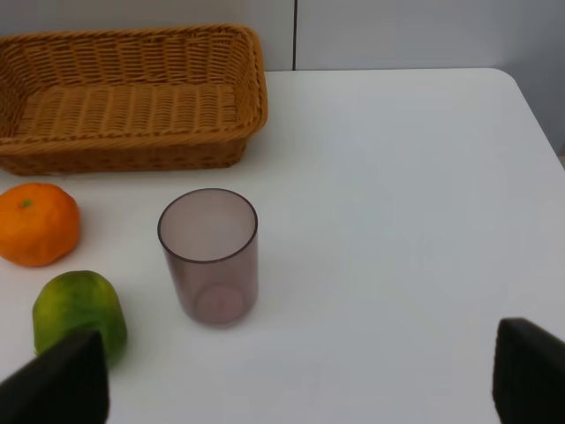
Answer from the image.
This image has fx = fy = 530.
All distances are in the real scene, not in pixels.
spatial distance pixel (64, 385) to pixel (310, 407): 12.1 inches
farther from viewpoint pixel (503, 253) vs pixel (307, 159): pixel (307, 159)
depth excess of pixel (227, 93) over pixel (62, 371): 21.7 inches
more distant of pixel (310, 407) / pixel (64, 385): pixel (310, 407)
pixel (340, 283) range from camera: 18.0 inches
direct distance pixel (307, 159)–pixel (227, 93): 5.9 inches
